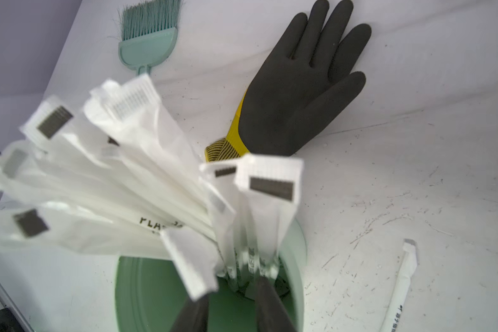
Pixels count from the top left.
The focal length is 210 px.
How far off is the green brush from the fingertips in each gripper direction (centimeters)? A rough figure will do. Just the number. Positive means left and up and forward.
+14, +14, +37
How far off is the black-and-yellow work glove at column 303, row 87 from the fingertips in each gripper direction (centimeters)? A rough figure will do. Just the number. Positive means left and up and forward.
-8, +6, +19
